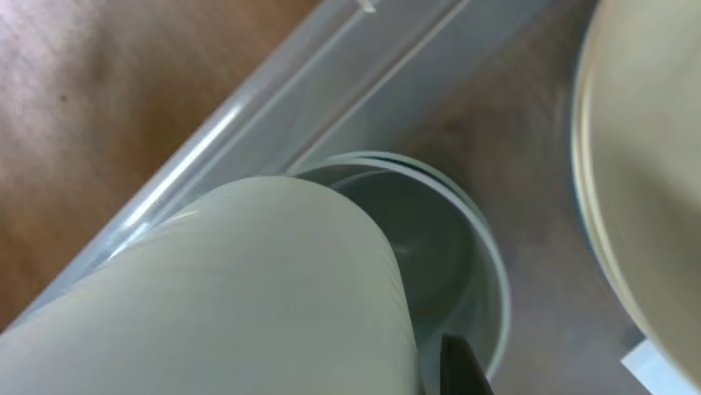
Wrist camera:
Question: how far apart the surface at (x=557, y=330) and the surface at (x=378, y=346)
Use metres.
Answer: Straight line: 0.189 m.

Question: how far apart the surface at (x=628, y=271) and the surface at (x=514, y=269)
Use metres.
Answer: Straight line: 0.093 m.

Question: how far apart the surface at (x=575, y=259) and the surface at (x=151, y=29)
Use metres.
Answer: Straight line: 0.236 m.

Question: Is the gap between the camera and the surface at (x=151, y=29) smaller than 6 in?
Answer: No

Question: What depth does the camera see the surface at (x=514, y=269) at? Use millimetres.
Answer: I'd say 240 mm.

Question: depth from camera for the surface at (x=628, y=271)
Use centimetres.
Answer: Around 14.8 cm.

